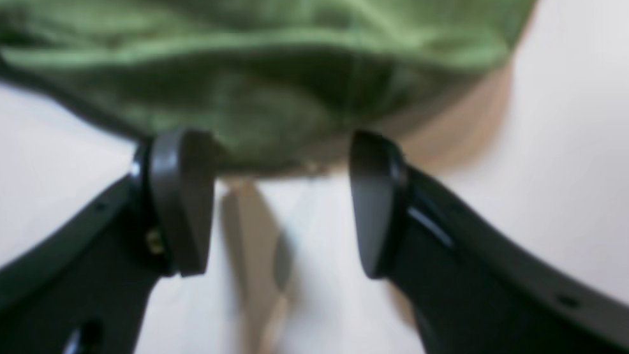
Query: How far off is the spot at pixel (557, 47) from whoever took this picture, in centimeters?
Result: 13
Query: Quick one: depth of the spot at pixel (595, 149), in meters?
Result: 0.13
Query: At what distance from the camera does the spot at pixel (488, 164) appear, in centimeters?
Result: 13
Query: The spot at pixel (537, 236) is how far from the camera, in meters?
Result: 0.13
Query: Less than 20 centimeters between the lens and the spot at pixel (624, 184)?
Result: yes
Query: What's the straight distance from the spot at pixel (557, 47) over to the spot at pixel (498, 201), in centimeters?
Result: 6
